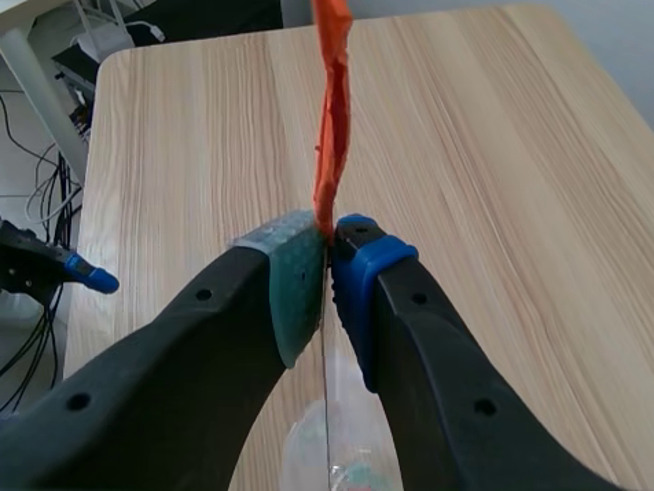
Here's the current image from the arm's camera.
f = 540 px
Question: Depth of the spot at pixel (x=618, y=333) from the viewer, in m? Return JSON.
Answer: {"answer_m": 0.425}

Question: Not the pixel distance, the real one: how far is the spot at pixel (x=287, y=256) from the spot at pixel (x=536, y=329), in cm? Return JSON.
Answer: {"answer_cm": 37.7}

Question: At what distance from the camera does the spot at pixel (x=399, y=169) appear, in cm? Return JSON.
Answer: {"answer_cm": 54.4}

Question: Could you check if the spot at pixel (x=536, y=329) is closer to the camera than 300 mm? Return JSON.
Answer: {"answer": false}

